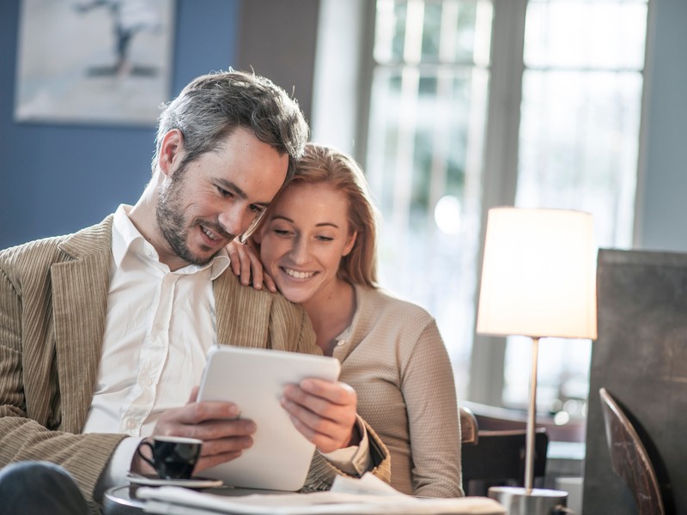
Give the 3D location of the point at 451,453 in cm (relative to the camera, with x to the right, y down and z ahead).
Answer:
(24, 43, 424)

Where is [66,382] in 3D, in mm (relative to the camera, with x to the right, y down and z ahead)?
(-543, 245, 3755)

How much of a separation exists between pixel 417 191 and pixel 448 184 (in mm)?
174

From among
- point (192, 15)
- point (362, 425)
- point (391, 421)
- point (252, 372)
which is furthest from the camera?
point (192, 15)

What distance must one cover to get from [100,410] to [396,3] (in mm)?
6144

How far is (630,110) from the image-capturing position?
9497 millimetres

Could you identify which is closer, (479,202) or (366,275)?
(366,275)

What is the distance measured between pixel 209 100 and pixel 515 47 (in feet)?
18.6

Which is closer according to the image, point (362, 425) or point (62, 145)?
point (362, 425)

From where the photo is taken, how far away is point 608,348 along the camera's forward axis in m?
4.99

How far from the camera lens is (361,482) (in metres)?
2.77

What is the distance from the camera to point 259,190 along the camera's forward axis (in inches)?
155

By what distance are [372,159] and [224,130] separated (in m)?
5.86

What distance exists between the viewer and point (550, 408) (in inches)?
362

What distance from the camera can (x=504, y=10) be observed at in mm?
9506

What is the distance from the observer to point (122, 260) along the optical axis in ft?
13.2

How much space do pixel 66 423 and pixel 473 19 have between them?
6.20 m

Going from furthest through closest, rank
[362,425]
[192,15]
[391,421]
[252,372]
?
1. [192,15]
2. [391,421]
3. [362,425]
4. [252,372]

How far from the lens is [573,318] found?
4607 millimetres

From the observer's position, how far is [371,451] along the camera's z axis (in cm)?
357

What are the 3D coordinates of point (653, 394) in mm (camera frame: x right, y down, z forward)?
(797, 352, 4917)

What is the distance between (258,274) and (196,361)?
0.34 metres

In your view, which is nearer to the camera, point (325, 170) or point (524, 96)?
point (325, 170)
